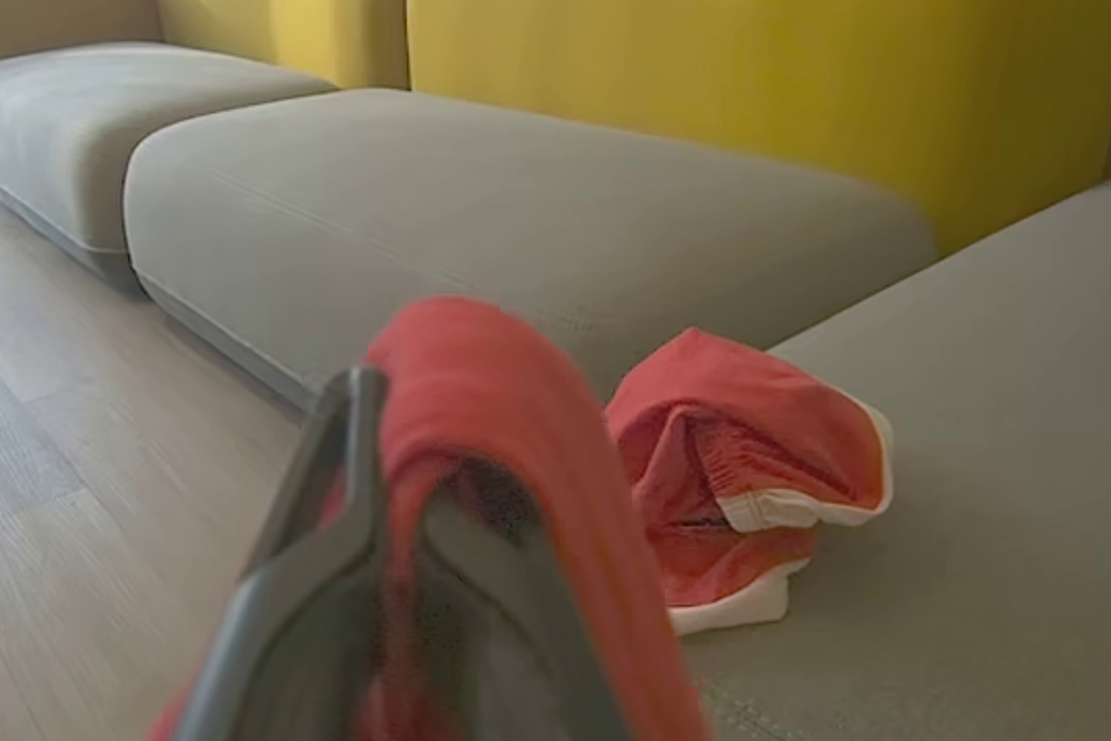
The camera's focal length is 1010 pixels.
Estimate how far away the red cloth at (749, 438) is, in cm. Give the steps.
Real span ≈ 12.2 cm
Endpoints: (715, 336), (792, 563)
Span in the image = √((792 − 715)² + (563 − 336)²) = 240 px
Distance from the camera = focal length × real span / span in the image = 1010 × 12.2 / 240 = 51.3 cm
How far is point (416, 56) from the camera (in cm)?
195.6
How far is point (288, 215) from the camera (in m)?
1.279
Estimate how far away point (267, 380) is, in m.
1.467
